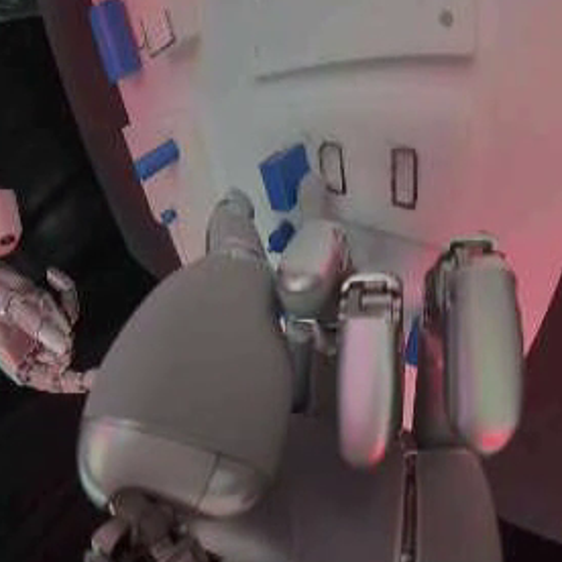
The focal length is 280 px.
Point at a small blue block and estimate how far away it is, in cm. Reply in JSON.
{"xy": [284, 170], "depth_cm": 14.0}
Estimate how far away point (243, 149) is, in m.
0.186
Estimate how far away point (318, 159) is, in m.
0.146
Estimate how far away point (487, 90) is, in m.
0.076
